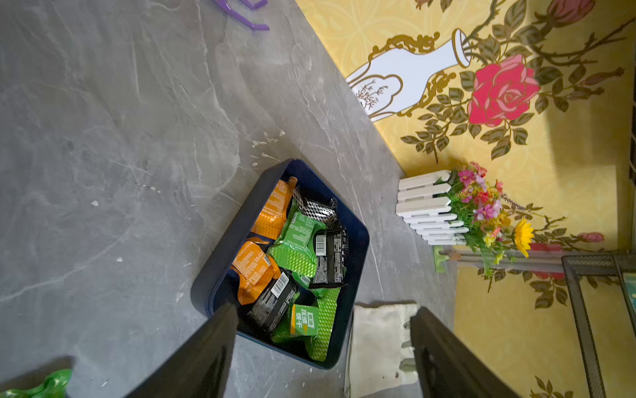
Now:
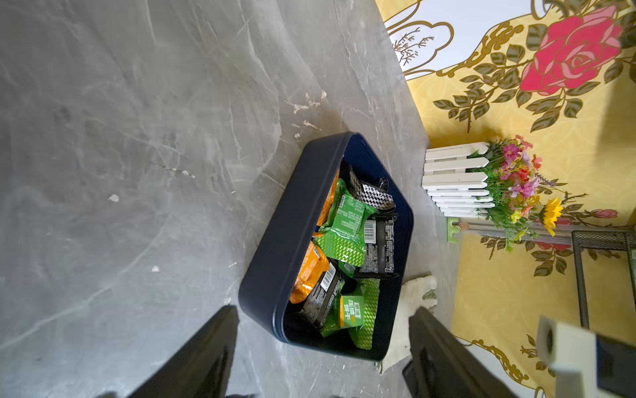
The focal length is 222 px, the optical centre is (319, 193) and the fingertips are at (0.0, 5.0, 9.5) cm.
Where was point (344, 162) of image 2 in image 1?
[295, 185]
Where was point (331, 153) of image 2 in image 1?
[271, 174]
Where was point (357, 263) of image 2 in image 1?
[309, 274]
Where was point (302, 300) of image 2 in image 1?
[251, 302]
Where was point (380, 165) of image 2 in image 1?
[325, 186]
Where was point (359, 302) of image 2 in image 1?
[313, 313]
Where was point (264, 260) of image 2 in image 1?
[212, 259]
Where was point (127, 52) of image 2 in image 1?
[118, 107]
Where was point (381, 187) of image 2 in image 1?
[330, 206]
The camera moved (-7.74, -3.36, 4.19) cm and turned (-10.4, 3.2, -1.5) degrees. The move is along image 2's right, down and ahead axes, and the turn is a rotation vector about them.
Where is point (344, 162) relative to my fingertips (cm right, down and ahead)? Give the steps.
Same point in image 1: (295, 185)
Lens distortion: small
Corrected for the turn = (295, 185) rotated by (10.4, -3.2, 1.5) degrees = (282, 143)
Shift in x = 282 - 344 = -62 px
Pixels from centre = 282 - 319 = -37 px
Depth = (focal length * move right - pixels from centre * move ahead) / shift = (222 * (-7.74) - (-37) * 4.19) / (-62) = (-1718.28 - (-155.03)) / (-62) = -1563.25 / (-62) = 25.2 cm
Right of the camera ~ 2.9 cm
Down from the camera ~ -3.3 cm
Offset = (right, down, depth) - fingertips = (2.9, -3.3, 25.2) - (0.0, 5.0, 9.5) = (2.9, -8.3, 15.7) cm
Between the fingers? no
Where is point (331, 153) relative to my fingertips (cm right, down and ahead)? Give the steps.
Same point in image 1: (271, 174)
Lens distortion: small
Corrected for the turn = (271, 174) rotated by (10.4, -3.2, 1.5) degrees = (257, 130)
Shift in x = 257 - 331 = -74 px
Pixels from centre = 257 - 319 = -62 px
Depth = (focal length * move right - pixels from centre * move ahead) / shift = (222 * (-7.74) - (-62) * 4.19) / (-74) = (-1718.28 - (-259.78)) / (-74) = -1458.5 / (-74) = 19.7 cm
Right of the camera ~ 1.0 cm
Down from the camera ~ -3.3 cm
Offset = (right, down, depth) - fingertips = (1.0, -3.3, 19.7) - (0.0, 5.0, 9.5) = (1.0, -8.3, 10.2) cm
Between the fingers? no
